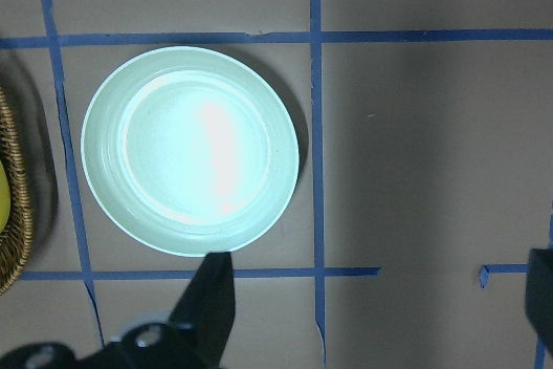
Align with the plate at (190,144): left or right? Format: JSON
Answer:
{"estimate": "left"}
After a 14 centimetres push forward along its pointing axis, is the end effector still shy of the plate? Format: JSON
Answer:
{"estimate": true}
